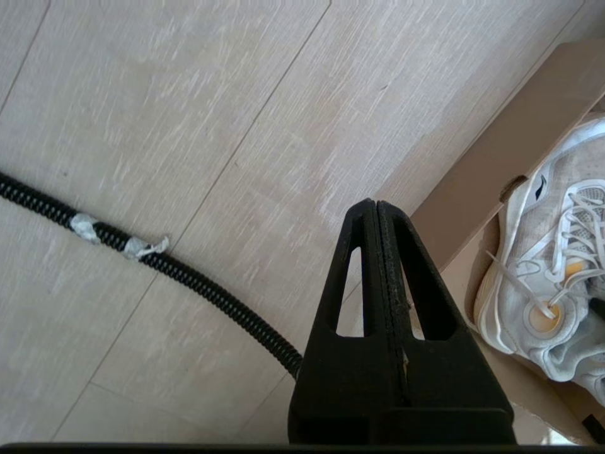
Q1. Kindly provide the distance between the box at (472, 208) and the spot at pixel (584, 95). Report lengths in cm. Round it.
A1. 13 cm.

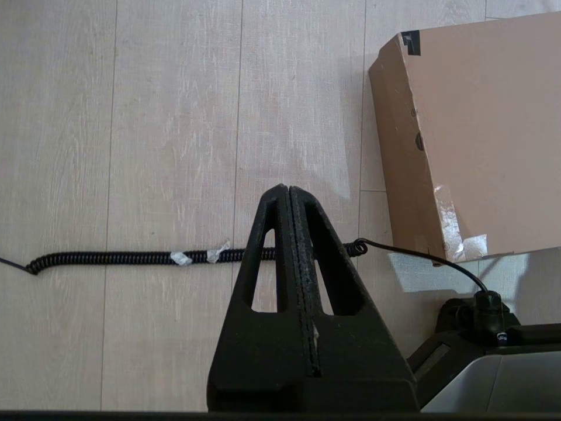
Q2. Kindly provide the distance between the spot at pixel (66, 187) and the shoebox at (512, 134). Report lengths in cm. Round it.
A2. 59 cm.

